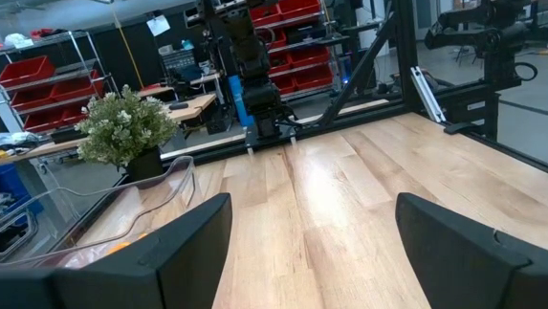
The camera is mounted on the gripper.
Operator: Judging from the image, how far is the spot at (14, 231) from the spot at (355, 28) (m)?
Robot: 3.70
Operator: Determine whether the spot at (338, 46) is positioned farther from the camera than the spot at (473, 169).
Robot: Yep
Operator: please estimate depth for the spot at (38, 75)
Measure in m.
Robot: 3.57
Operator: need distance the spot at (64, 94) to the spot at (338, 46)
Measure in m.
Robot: 3.19
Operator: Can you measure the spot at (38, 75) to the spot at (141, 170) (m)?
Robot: 3.83
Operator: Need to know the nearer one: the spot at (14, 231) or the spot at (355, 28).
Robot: spot at (14, 231)
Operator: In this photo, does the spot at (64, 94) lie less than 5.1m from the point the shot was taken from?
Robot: Yep
